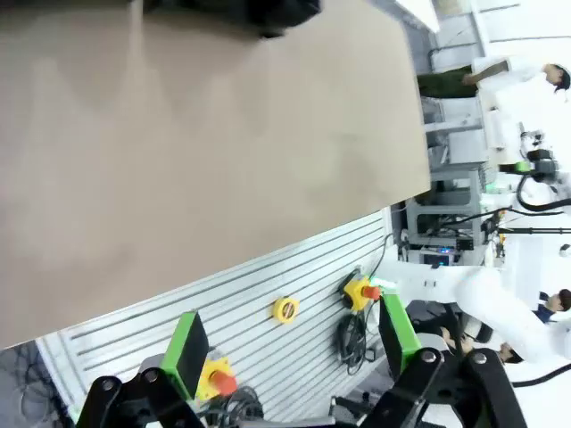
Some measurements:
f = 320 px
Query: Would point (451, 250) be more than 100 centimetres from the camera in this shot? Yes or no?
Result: Yes.
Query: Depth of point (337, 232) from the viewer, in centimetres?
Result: 88.5 centimetres.
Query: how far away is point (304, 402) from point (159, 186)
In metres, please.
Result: 0.724 metres.
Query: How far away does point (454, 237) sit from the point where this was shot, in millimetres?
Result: 2577 millimetres.
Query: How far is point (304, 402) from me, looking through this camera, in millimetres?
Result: 807 millimetres.
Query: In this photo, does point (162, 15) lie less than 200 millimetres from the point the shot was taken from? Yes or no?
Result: No.
